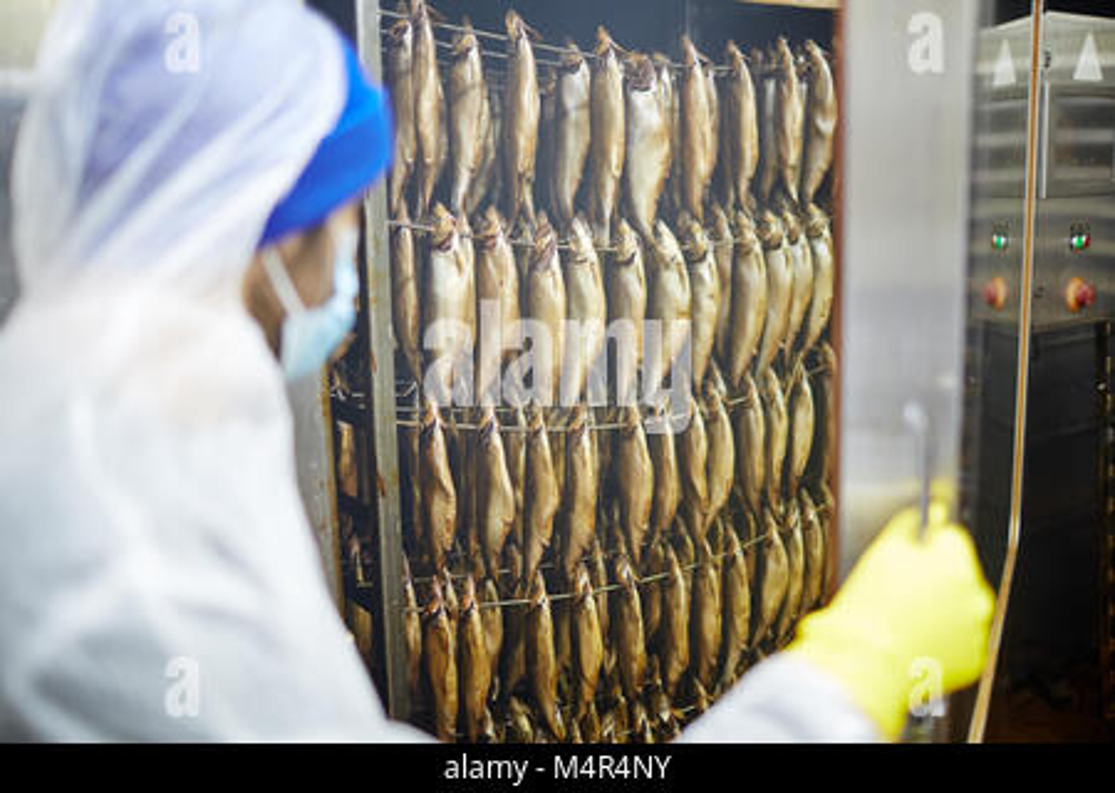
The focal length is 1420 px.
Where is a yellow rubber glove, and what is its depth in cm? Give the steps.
Pixel: (903, 618)
Edges: (851, 695), (965, 531)
Size in pixels = sqrt((965 - 851)^2 + (695 - 531)^2) = 200 px
Real size ≈ 17.4 cm
Distance = focal length * real size / size in pixels = 1420 * 17.4 / 200 = 123.5 cm
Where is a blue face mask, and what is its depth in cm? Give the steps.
Pixel: (318, 318)
Edges: (293, 377), (348, 231)
Size in pixels = sqrt((348 - 293)^2 + (377 - 231)^2) = 156 px
Real size ≈ 12.9 cm
Distance = focal length * real size / size in pixels = 1420 * 12.9 / 156 = 117.4 cm
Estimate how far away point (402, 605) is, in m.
1.40
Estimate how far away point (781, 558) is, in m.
1.40
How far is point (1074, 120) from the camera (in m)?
1.72
